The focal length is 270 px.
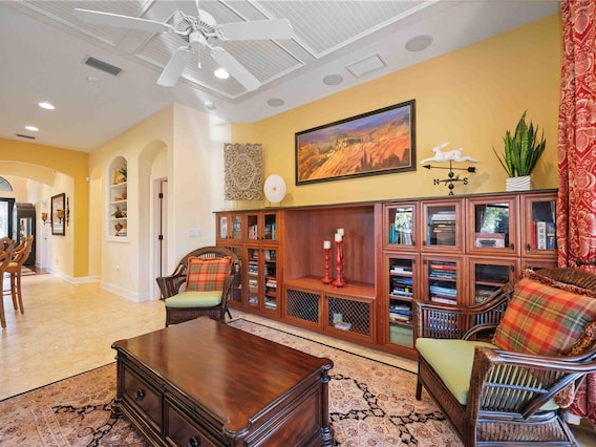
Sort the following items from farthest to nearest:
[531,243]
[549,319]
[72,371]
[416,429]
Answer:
1. [72,371]
2. [531,243]
3. [416,429]
4. [549,319]

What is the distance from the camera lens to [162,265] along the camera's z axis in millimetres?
4857

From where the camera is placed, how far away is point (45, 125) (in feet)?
15.4

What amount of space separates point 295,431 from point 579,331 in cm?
143

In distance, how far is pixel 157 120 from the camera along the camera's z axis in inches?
167

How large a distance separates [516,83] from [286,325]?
3.42 meters

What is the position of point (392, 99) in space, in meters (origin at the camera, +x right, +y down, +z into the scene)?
(1.10, -1.43, 3.03)

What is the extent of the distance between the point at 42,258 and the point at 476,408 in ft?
35.9

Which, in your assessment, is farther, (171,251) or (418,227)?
(171,251)

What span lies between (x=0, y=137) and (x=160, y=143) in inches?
139

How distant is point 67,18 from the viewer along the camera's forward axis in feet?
7.60

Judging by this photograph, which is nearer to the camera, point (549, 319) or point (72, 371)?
point (549, 319)

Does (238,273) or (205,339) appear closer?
(205,339)

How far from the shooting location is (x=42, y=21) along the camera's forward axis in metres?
2.32

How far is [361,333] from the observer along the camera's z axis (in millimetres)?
2723

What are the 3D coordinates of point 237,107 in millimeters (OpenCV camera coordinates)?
(-886, -1718, 3957)

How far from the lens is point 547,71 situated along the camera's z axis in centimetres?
217

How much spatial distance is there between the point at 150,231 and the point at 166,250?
43cm

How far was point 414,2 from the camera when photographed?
2080mm

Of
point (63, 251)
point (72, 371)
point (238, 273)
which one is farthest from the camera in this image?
point (63, 251)

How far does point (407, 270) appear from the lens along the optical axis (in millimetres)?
2463

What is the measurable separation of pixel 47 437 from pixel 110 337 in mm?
1608

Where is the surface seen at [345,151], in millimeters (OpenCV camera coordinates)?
(621, -926, 3405)
